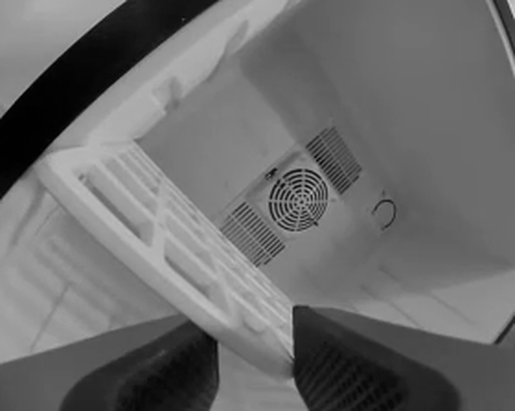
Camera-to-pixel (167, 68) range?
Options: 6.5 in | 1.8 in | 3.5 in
3.5 in
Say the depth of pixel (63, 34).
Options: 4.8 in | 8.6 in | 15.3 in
15.3 in
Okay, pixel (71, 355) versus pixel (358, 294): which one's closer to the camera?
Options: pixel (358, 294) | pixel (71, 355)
pixel (71, 355)
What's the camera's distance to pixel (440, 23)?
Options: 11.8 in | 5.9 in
5.9 in
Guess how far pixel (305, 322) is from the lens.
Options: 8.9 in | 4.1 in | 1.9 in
4.1 in
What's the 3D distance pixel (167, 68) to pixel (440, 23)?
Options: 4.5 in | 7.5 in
7.5 in
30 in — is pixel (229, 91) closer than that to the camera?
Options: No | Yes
Yes
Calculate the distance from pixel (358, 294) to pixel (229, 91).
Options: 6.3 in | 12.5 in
12.5 in
